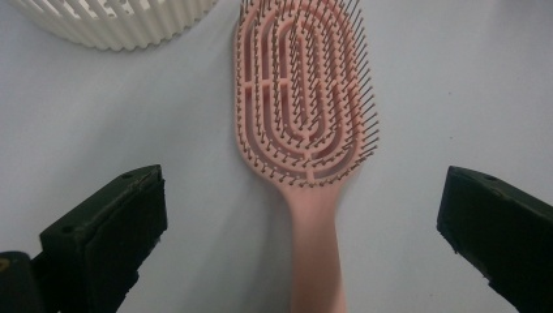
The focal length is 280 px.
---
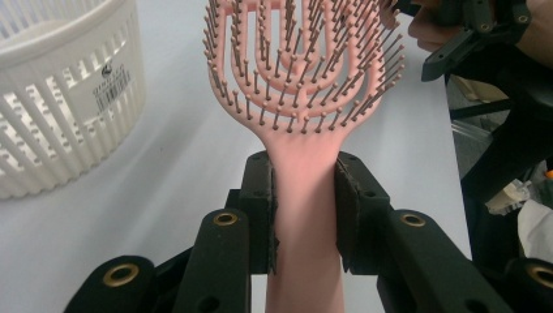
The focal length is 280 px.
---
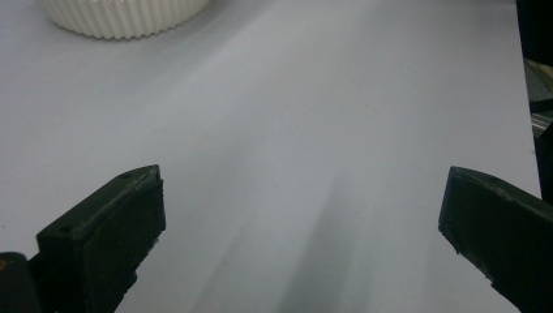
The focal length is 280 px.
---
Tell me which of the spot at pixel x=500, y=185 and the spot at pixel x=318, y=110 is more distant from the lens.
The spot at pixel x=318, y=110
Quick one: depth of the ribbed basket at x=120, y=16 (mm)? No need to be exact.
About 200 millimetres
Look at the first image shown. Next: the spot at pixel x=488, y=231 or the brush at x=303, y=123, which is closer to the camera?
The spot at pixel x=488, y=231
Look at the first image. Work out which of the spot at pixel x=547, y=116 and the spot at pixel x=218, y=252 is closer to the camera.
The spot at pixel x=218, y=252
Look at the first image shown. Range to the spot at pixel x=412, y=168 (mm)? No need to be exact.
About 164 millimetres
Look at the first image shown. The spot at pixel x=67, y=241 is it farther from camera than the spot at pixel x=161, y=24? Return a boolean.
False
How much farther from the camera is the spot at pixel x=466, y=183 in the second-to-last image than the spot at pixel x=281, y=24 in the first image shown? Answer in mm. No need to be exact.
374 millimetres
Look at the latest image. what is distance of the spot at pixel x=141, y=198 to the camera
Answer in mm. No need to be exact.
About 69 millimetres
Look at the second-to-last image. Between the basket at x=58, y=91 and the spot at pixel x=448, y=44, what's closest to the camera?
The basket at x=58, y=91
